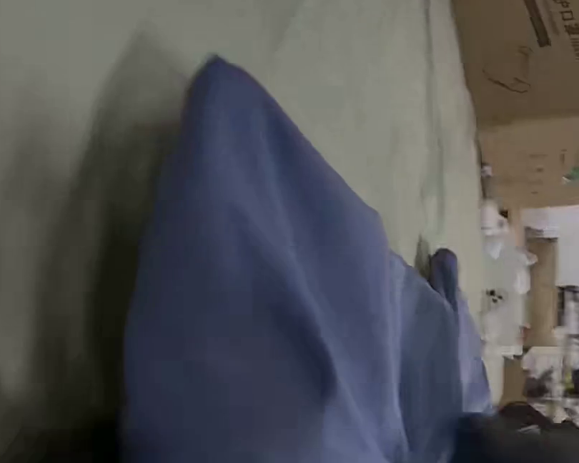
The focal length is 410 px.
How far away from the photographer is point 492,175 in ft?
3.196

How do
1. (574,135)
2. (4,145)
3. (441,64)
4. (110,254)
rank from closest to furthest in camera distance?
(4,145) → (110,254) → (441,64) → (574,135)

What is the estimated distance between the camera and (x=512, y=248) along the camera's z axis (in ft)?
2.730

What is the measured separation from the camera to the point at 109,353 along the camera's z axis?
0.087 metres

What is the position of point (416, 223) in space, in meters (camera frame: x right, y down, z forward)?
(0.097, -0.007, 0.302)

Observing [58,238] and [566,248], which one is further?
[566,248]

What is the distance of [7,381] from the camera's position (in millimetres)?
65

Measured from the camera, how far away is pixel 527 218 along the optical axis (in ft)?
5.142

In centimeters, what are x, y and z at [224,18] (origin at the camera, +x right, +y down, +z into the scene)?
(-2.3, -7.6, 13.2)

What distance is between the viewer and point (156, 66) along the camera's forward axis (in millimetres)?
106

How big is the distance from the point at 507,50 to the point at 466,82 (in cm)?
13.9

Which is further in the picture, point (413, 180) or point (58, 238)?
point (413, 180)

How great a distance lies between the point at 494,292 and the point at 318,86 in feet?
2.220

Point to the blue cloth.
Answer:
(264, 364)

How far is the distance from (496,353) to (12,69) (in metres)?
0.926

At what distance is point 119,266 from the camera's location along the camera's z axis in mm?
92

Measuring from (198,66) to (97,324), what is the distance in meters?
0.082

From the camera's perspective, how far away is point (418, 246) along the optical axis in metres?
0.304
